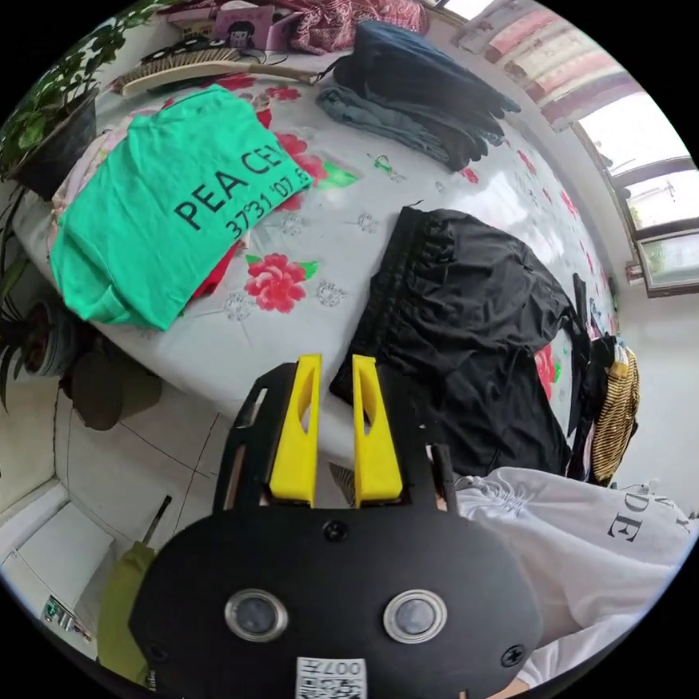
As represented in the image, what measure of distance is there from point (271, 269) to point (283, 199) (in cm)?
9.7

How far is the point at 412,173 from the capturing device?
1.264 feet

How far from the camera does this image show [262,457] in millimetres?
66

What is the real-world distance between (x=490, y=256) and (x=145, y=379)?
128.0 cm

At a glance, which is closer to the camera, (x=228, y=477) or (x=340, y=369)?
(x=228, y=477)

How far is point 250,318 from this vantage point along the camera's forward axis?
0.270 metres

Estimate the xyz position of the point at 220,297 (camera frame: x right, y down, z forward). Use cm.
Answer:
(-16.7, -6.8, 25.8)

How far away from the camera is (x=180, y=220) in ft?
0.597

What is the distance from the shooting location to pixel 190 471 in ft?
2.974

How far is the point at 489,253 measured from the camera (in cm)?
41.4

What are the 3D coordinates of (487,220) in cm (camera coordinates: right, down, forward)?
(35.6, -33.2, 46.1)

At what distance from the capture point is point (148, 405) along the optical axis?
0.792 metres

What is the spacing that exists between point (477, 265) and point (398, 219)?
17.8 centimetres

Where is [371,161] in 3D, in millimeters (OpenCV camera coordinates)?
(47, -368, 352)

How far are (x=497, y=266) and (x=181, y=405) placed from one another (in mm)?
1371

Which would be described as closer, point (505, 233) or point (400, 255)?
point (400, 255)

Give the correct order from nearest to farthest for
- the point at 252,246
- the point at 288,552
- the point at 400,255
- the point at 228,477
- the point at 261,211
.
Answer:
the point at 288,552
the point at 228,477
the point at 261,211
the point at 252,246
the point at 400,255

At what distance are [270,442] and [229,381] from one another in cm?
22.4

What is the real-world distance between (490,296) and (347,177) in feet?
1.165

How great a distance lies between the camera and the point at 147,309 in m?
0.186

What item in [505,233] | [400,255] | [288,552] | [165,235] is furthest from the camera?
[505,233]

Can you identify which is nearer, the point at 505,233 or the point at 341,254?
the point at 341,254

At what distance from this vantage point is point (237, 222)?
0.218 m
